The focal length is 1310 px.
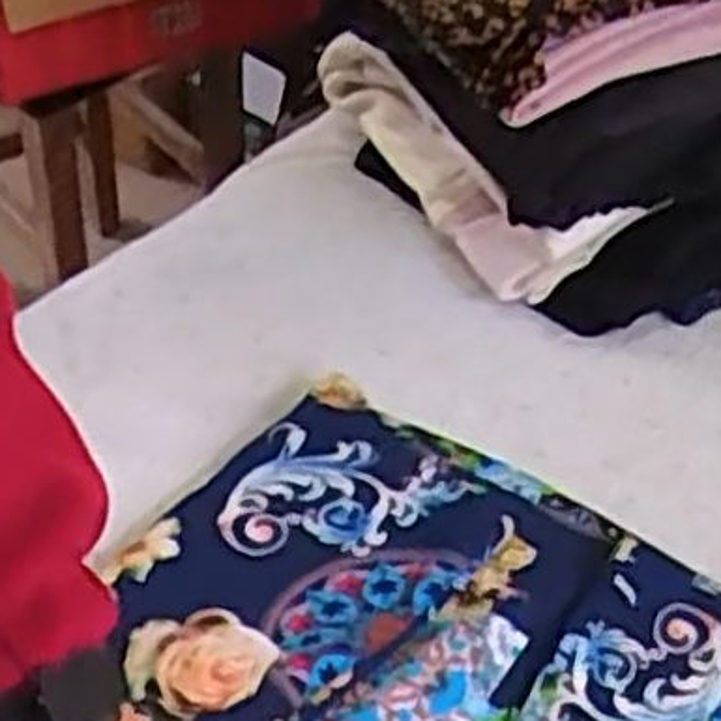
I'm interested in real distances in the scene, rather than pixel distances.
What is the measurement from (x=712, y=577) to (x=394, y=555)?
15.0 centimetres

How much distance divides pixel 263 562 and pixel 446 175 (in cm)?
26.4

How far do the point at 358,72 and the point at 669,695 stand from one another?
1.350ft

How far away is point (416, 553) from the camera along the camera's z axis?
0.608 metres

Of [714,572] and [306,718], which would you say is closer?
[306,718]

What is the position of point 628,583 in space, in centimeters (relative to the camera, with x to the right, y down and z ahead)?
(12.2, 10.1, 59.1)

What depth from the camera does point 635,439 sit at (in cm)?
66.4

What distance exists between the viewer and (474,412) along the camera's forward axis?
672 millimetres

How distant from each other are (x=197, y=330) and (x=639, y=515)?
253 mm

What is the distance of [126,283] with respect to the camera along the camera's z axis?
2.390 feet

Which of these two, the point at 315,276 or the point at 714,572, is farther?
the point at 315,276

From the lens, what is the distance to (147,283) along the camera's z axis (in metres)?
0.729

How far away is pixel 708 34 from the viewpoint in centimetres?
65.7

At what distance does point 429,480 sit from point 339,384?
0.224ft

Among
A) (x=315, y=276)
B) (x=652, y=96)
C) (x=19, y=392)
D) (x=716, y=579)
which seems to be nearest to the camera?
(x=19, y=392)

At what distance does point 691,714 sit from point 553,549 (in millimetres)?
100

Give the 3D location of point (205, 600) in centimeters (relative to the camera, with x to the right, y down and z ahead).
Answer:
(-6.8, 10.5, 58.3)

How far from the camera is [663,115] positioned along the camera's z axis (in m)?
0.678

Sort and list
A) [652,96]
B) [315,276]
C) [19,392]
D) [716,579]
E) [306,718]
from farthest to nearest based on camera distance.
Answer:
[315,276] > [652,96] > [716,579] > [306,718] > [19,392]

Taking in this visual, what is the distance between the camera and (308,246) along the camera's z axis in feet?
2.540

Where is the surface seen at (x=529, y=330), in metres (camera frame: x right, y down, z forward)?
(0.094, -0.017, 0.729)

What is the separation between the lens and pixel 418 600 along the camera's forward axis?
59.2 cm
